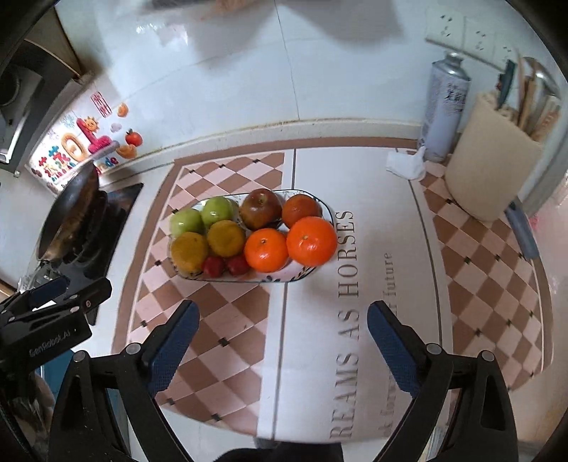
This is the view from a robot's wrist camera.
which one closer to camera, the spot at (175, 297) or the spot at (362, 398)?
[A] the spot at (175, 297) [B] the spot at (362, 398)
[B]

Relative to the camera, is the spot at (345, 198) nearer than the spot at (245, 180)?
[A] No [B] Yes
[B]

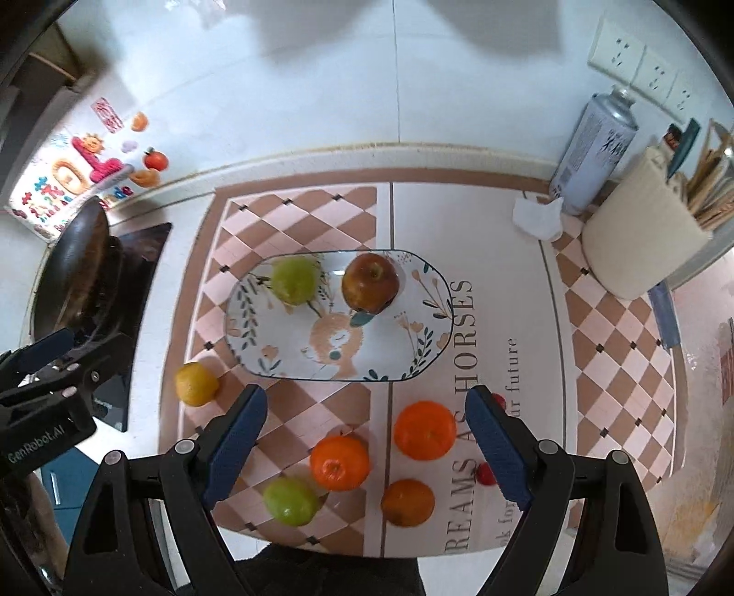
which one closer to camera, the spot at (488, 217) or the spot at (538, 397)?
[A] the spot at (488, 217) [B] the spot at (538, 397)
[B]

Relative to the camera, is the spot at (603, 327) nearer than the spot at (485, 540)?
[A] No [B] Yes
[A]

